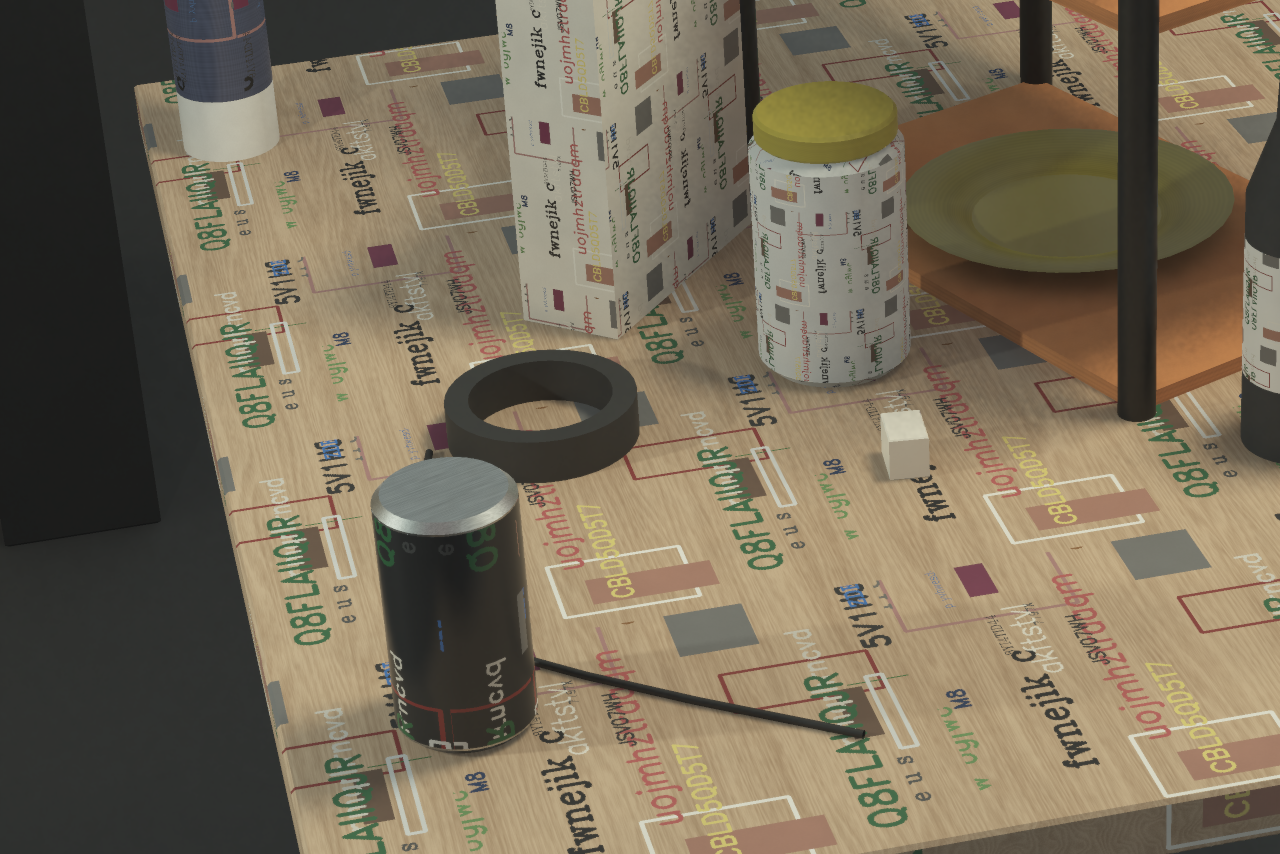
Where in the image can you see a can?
(455, 604)

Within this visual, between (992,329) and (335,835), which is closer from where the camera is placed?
(335,835)

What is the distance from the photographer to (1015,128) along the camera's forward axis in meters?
2.149

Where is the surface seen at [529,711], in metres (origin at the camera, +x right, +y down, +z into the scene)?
(-0.050, 0.130, 1.624)

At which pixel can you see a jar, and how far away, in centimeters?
[829, 233], 184.6 centimeters

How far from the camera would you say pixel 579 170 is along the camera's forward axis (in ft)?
6.295

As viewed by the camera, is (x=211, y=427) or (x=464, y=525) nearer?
(x=464, y=525)

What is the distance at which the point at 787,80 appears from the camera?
88.79 inches

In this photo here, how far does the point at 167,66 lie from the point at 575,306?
108.60 inches

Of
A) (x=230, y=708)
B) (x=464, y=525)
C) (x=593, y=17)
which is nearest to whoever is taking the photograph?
(x=464, y=525)

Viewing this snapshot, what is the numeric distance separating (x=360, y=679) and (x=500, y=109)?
0.653 meters

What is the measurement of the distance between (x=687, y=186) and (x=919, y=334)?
16.1 cm

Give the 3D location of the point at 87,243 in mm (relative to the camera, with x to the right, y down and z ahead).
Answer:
(-533, -177, 3434)

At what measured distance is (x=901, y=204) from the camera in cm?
186.5

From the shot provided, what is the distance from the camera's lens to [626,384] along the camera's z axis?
1.864 meters

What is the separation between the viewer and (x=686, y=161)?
1.990m

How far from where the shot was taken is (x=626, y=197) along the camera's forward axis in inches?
76.23

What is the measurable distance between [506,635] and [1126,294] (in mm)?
409

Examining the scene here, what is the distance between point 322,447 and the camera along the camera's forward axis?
1875 mm
